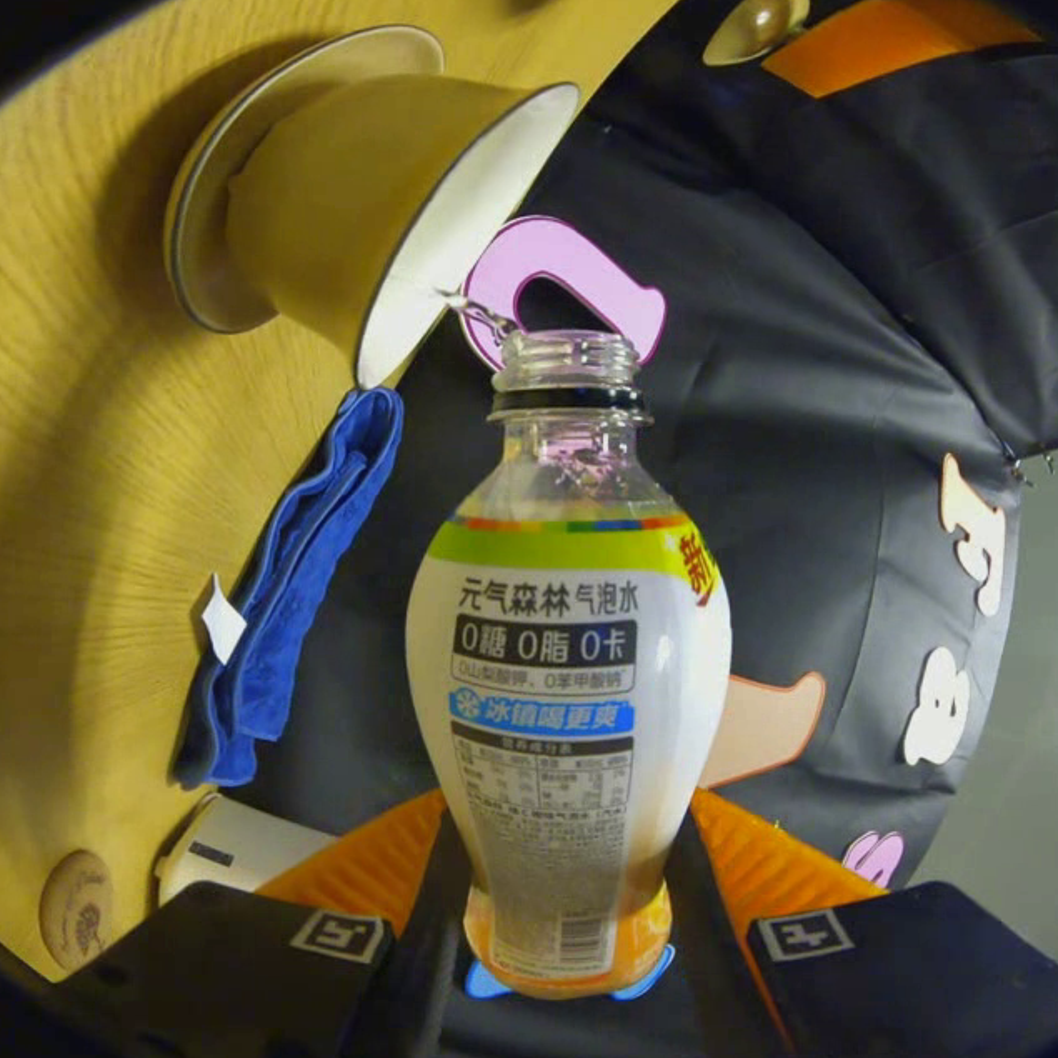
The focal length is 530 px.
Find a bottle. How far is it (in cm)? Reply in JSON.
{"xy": [570, 603], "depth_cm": 7.6}
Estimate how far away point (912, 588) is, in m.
0.796
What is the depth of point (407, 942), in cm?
6.2
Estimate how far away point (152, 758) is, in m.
0.229
